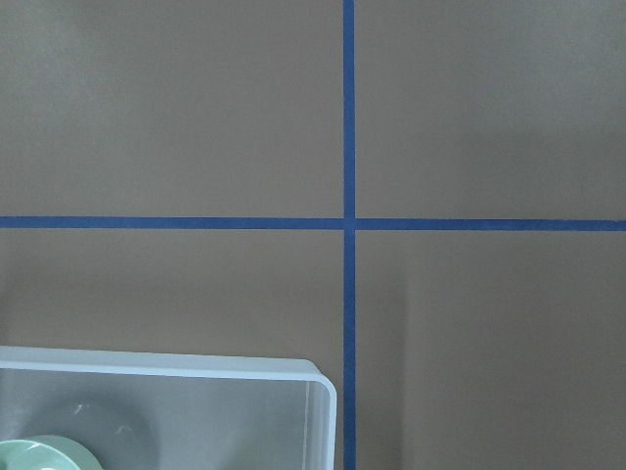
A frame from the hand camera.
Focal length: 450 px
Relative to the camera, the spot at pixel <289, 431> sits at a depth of 375 millimeters.
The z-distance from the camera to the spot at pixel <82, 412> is 373 millimeters.
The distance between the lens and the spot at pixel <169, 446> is 372 millimeters.
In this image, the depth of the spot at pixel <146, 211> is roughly 390 millimeters.
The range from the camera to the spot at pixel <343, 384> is 381 millimeters.
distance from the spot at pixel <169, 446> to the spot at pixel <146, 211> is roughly 196 millimeters
